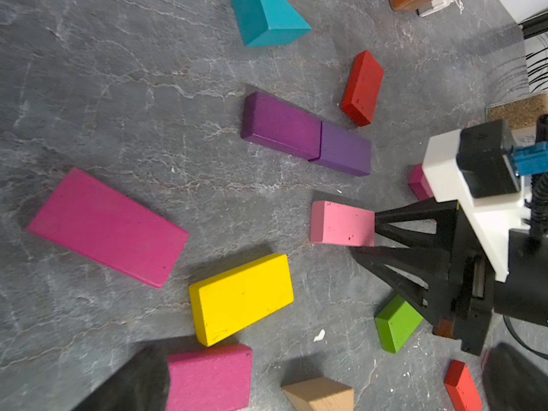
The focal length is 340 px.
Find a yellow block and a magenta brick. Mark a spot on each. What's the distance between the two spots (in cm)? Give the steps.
Yellow block: at (238, 296), depth ≈ 19.5 cm
Magenta brick: at (282, 128), depth ≈ 23.2 cm
Gap across the image ≈ 9.7 cm
Depth gap = 23.2 - 19.5 = 3.7 cm
Total distance = sqrt(gap across the image^2 + depth gap^2) = sqrt(9.7^2 + 3.7^2) = 10.4 cm
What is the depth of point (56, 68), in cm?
16.0
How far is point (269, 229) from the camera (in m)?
0.232
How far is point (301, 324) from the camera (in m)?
0.240
